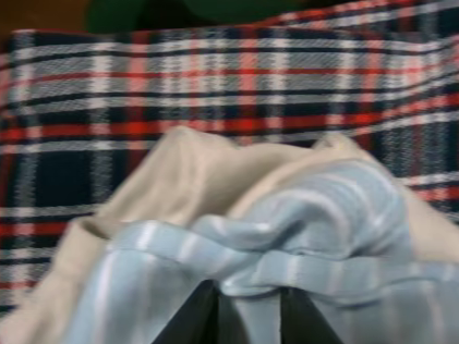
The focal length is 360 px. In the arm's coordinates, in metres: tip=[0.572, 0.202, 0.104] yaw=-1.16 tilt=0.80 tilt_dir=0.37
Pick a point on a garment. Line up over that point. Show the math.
Garment: at (202, 176)
Where the gripper would land: (249, 298)
Error right in the picture ≈ -0.015 m
Error up in the picture ≈ 0.036 m
Picture right, in the arm's axes = (cos(yaw), sin(yaw)) = (cos(-1.16), sin(-1.16)) = (0.399, -0.917)
Picture up, in the arm's axes = (-sin(yaw), cos(yaw)) = (0.917, 0.399)
Move = error right * picture right + error up * picture up = -0.015 * (0.399, -0.917) + 0.036 * (0.917, 0.399) = (0.027, 0.028) m
New position = tip + move = (0.572, 0.202) + (0.027, 0.028) = (0.599, 0.230) m
Distance to move = sqrt(0.027^2 + 0.028^2) = 0.039 m
Already lined up (within 0.02 m)? 0.039 >= 0.02, so no
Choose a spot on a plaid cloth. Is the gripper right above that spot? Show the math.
Plaid cloth: at (432, 90)
Where the gripper would land: (249, 298)
Error right in the picture ≈ 0.072 m
Error up in the picture ≈ 0.077 m
Picture right, in the arm's axes = (cos(yaw), sin(yaw)) = (cos(-1.16), sin(-1.16)) = (0.399, -0.917)
Picture up, in the arm's axes = (-sin(yaw), cos(yaw)) = (0.917, 0.399)
Move = error right * picture right + error up * picture up = 0.072 * (0.399, -0.917) + 0.077 * (0.917, 0.399) = (0.099, -0.035) m
New position = tip + move = (0.572, 0.202) + (0.099, -0.035) = (0.671, 0.167) m
Distance to move = sqrt(0.099^2 + (-0.035)^2) = 0.105 m
Lined up (within 0.02 m)? 0.105 >= 0.02, so no
